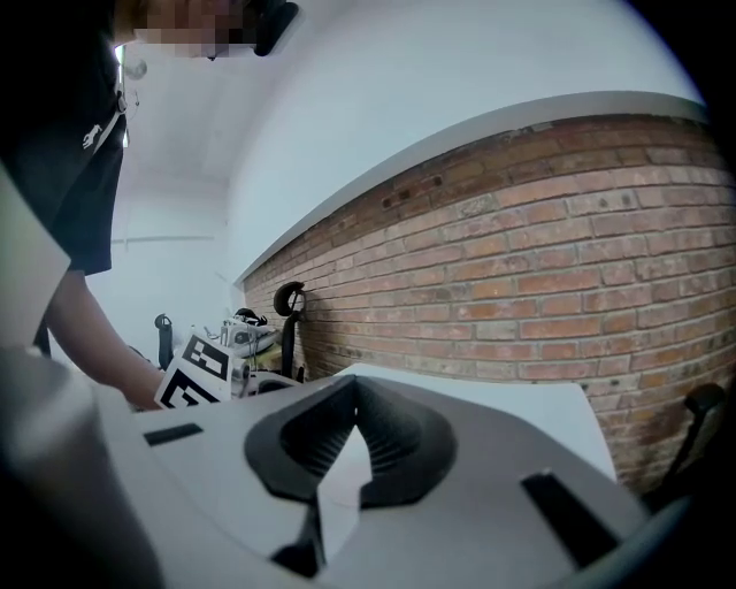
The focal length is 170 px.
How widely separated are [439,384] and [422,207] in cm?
53.4

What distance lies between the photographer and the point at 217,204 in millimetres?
1764

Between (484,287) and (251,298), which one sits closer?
(484,287)

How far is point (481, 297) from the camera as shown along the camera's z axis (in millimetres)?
413

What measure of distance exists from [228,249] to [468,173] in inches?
96.56

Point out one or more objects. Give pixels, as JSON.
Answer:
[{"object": "brick wall", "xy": [553, 276]}]

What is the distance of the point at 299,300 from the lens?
0.846 meters

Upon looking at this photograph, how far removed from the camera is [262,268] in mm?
1351

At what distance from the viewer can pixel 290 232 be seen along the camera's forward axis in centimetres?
79.4

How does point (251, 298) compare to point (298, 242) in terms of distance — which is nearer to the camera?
point (298, 242)

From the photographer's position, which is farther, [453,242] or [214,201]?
[214,201]

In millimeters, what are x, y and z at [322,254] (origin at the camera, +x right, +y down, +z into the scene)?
(-207, -183, 808)

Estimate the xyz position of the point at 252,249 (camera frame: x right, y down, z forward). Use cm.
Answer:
(-82.5, -32.1, 112.1)

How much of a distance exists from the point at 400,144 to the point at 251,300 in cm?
194.0

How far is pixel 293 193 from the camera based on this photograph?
70.0 cm

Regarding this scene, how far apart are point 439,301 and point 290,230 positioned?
27.98 inches

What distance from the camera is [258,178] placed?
3.304 feet

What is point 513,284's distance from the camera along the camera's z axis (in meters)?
0.357
